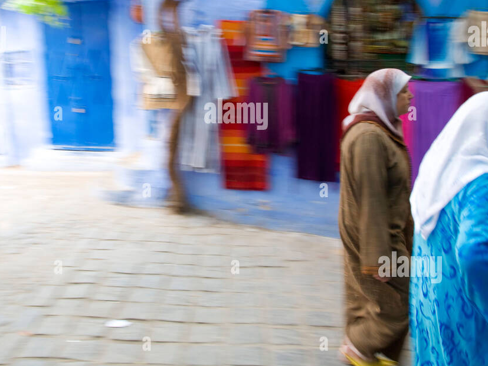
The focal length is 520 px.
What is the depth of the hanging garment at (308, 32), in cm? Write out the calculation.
Endpoints: (288, 23), (324, 23)
Actual size ≈ 30.7 cm
Size in pixels = 324 - 288 = 36 px
Distance = focal length * actual size / size in pixels = 520 * 30.7 / 36 = 443.4 cm
